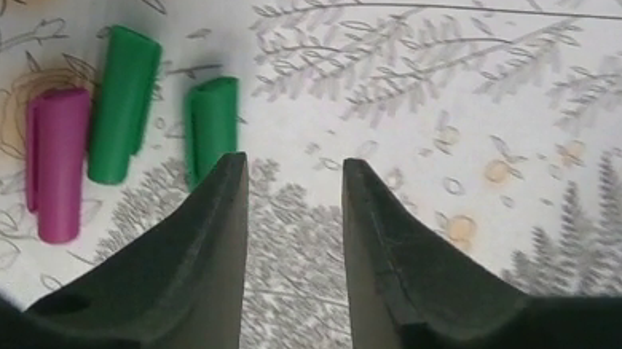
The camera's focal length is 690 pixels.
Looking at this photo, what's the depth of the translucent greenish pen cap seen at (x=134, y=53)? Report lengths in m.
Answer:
0.171 meters
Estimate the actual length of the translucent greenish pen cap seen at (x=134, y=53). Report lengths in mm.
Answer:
41 millimeters
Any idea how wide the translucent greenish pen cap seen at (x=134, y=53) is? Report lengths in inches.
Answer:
0.5 inches
